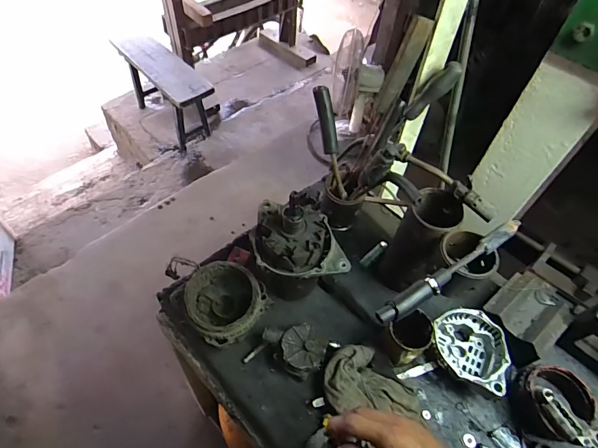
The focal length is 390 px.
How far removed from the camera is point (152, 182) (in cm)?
249.7

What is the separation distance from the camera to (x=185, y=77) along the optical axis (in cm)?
243.1

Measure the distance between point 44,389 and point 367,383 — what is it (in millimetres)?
1388

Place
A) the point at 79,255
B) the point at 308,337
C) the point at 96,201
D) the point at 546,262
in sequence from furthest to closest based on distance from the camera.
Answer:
1. the point at 96,201
2. the point at 79,255
3. the point at 546,262
4. the point at 308,337

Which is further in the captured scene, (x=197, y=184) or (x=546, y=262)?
(x=197, y=184)

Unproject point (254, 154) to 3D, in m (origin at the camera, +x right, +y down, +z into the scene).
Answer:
(-0.242, -0.378, 2.116)

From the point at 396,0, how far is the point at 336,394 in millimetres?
2021

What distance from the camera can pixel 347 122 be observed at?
245.7 centimetres

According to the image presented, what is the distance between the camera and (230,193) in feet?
6.902

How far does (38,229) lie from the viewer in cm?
223.1

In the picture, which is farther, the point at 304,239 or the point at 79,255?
the point at 79,255

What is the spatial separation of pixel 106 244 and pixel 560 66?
6.208 feet

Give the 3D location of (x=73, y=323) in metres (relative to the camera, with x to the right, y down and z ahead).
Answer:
(-0.937, 0.414, 1.622)

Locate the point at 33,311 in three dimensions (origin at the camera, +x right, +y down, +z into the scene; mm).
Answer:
(-1113, 366, 1635)

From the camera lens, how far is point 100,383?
1.394 metres

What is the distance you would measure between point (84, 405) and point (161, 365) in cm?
27.9

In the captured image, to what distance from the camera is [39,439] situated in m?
1.365

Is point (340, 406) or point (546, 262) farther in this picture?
point (546, 262)

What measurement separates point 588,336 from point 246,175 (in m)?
1.682

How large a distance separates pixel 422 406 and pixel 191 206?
1626mm

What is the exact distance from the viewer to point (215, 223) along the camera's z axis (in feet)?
6.220

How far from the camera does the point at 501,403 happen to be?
69.6cm

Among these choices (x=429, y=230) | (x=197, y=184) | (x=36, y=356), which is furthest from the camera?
(x=197, y=184)
